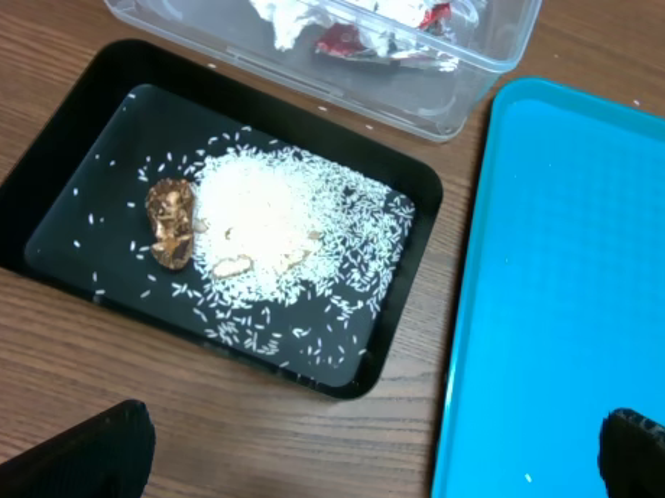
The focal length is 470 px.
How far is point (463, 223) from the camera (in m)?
0.397
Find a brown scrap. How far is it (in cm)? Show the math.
Pixel: (171, 221)
Endpoints: (170, 178), (170, 269)
Span in the image = 269 - 178 = 91 px
Actual span: about 6.4 cm
Depth = focal length * actual span / span in the image = 470 * 6.4 / 91 = 33.1 cm
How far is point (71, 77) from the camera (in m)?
0.362
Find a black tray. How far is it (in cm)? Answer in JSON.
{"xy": [16, 217], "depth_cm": 30.6}
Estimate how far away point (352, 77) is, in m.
0.399
